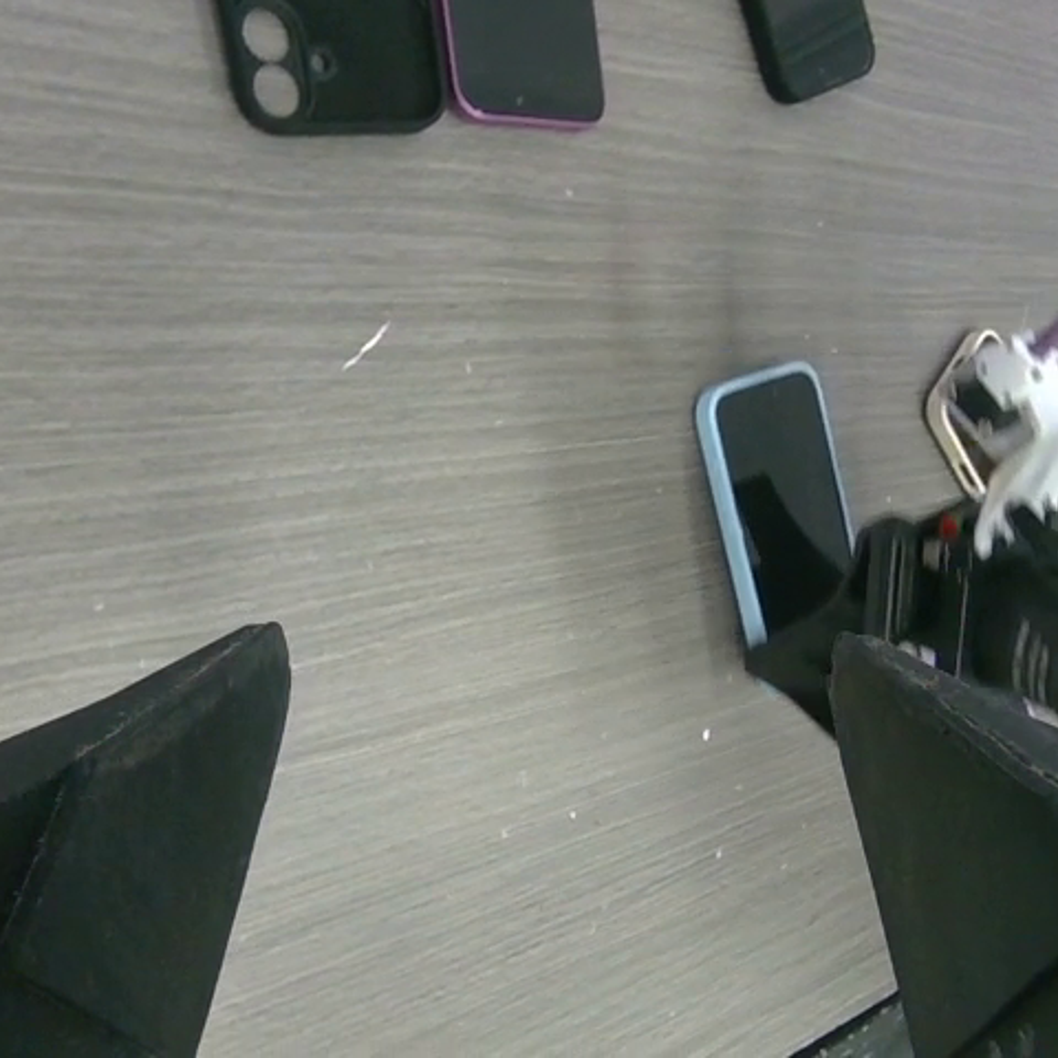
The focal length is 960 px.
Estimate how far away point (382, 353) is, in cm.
35.2
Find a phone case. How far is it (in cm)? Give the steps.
Pixel: (362, 60)
Edges: (228, 68), (441, 68)
Size in the image = 441 - 228 = 213 px
Physical size ≈ 7.7 cm
Depth = focal length * physical size / size in the image = 960 * 7.7 / 213 = 34.7 cm
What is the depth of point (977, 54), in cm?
55.1
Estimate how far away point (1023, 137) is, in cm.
58.2
